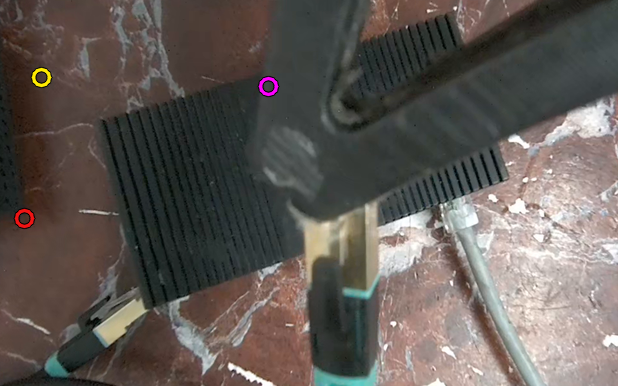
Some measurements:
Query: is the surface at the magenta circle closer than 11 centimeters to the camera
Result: yes
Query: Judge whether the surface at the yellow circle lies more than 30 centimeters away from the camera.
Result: no
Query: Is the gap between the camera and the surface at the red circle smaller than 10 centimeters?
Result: no
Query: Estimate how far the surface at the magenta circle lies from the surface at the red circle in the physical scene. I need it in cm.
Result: 16.8
